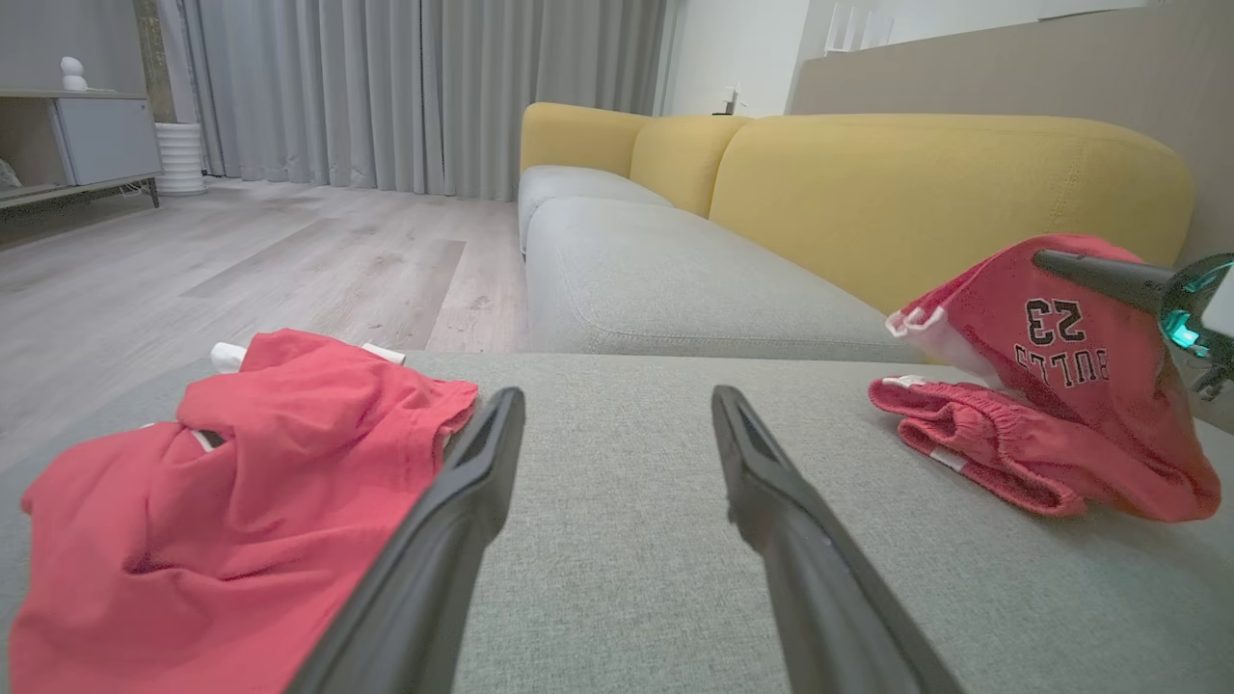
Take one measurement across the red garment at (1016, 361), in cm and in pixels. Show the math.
Physical size ≈ 16.0 cm
Opposite edges: (981, 263), (1071, 513)
Size in the image = sqrt((1071 - 981)^2 + (513 - 263)^2) = 266 px
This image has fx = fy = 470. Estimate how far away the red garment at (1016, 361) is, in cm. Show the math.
Distance from the camera = focal length * physical size / size in the image = 470 * 16.0 / 266 = 28.3 cm
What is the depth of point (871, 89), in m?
1.32
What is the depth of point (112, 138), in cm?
181.9
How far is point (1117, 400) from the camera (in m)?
0.26
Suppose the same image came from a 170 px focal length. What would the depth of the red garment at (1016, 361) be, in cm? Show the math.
Distance from the camera = focal length * physical size / size in the image = 170 * 16.0 / 266 = 10.2 cm
